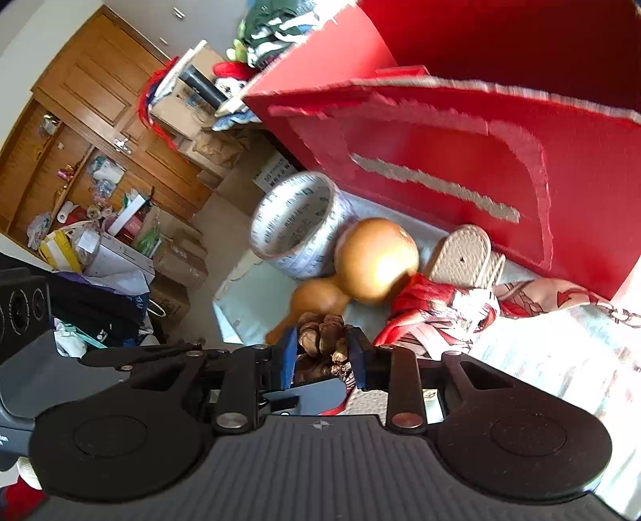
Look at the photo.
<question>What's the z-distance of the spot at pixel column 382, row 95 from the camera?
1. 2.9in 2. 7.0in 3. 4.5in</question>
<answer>3. 4.5in</answer>
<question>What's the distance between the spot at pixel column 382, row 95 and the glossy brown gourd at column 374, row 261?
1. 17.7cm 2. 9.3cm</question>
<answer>2. 9.3cm</answer>
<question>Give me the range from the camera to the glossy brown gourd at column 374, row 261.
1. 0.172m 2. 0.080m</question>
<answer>1. 0.172m</answer>
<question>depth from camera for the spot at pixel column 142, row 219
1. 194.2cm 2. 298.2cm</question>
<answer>1. 194.2cm</answer>
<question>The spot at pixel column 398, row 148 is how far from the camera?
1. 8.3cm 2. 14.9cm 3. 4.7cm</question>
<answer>2. 14.9cm</answer>
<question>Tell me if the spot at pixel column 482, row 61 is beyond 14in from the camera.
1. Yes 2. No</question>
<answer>2. No</answer>
